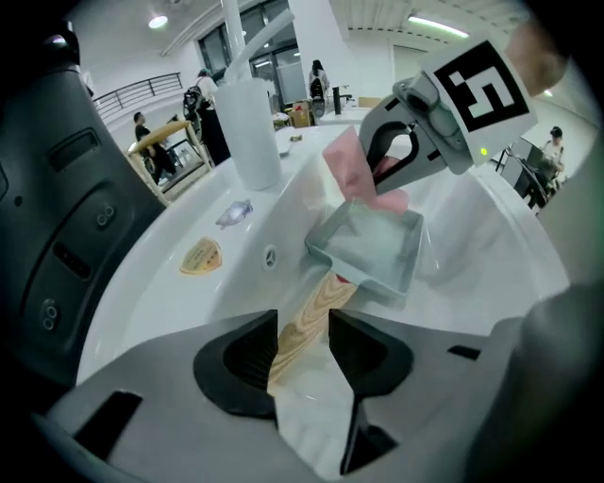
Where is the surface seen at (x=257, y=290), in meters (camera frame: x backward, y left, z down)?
(-0.123, 0.042, 0.045)

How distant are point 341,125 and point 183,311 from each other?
0.424 m

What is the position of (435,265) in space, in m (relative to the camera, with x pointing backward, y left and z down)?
(-0.198, -0.235, 0.043)

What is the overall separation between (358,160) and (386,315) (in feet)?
0.674

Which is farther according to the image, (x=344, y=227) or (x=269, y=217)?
(x=344, y=227)

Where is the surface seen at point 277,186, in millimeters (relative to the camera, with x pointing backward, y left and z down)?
(-157, 29, -64)

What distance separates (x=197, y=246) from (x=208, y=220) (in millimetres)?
35

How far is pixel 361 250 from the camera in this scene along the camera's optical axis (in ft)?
0.770

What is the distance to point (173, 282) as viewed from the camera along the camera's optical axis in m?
0.090

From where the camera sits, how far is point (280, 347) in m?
0.098

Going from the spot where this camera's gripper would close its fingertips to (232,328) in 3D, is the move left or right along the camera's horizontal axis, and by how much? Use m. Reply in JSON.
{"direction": "left", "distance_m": 0.043}

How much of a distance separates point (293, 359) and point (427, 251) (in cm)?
28.0

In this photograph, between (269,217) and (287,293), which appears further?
(287,293)

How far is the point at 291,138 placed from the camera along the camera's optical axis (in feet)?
0.914

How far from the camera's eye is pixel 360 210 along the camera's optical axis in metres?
0.306

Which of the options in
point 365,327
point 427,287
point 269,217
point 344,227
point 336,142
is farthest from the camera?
point 344,227

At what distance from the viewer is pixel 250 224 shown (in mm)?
124

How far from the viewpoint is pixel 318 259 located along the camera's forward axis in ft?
0.730

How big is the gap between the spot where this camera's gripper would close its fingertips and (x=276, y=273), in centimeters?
5.8

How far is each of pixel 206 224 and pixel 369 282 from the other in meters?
0.197

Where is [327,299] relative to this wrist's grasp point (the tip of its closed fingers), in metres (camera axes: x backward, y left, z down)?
(-0.024, -0.017, 0.004)

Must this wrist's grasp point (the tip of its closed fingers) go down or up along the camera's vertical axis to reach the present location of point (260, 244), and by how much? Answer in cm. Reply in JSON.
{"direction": "up", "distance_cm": 5.0}

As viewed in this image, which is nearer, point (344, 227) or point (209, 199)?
point (209, 199)

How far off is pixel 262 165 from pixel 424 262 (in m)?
0.291

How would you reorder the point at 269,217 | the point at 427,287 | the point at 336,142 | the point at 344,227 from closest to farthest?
the point at 269,217, the point at 336,142, the point at 427,287, the point at 344,227

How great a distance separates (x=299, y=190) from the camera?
187 mm

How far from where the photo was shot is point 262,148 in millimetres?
127
